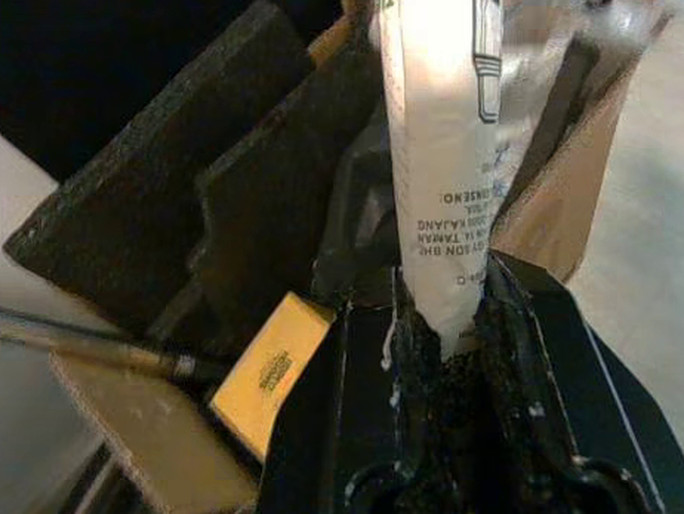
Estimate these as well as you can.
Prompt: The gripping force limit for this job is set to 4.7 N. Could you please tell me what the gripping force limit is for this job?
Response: 4.7 N

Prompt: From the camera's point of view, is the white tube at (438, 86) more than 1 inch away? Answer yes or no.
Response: yes

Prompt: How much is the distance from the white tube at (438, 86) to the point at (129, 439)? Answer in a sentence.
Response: A string stretched from the white tube at (438, 86) to the point at (129, 439) would measure 15 inches.

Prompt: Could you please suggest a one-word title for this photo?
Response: Gripping

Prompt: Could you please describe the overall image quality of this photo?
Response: The photo is somewhat blurry and grainy, with dark areas that lose detail.

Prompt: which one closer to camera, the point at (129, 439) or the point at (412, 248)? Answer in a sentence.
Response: The nearer to the camera, of the point at (129, 439) and the point at (412, 248), is the point at (412, 248).

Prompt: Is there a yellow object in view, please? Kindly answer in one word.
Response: Yes

